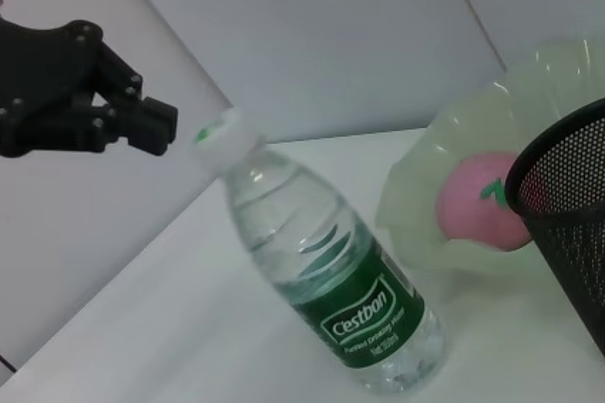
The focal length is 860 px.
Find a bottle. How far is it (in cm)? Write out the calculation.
Location: (312, 247)
Opposite edges: (207, 128), (428, 377)
Apparent size = sqrt((428 - 207)^2 + (377 - 128)^2) = 333 px
Real size ≈ 18.1 cm
Depth = focal length * real size / apparent size = 860 * 18.1 / 333 = 46.7 cm
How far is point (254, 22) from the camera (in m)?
0.817
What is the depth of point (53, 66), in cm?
45.6
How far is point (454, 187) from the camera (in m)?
0.516
